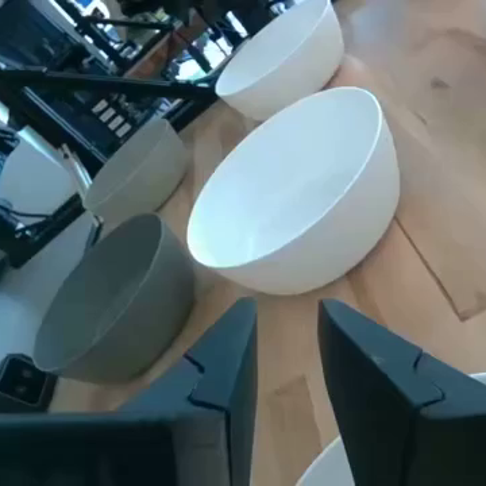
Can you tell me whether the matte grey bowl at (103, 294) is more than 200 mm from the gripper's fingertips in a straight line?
yes
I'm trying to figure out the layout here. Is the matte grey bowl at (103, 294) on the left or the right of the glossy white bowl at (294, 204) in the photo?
left
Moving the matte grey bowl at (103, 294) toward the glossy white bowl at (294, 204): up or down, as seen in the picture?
up
